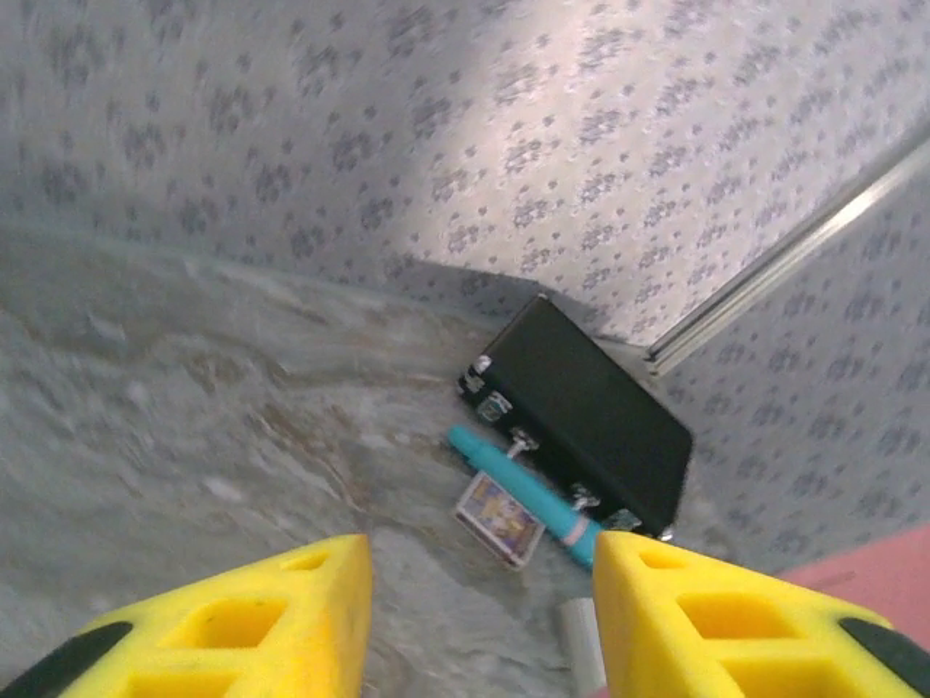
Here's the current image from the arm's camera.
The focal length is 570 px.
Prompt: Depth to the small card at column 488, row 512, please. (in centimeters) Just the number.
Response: 57.9

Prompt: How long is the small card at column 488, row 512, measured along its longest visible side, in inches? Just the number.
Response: 3.6

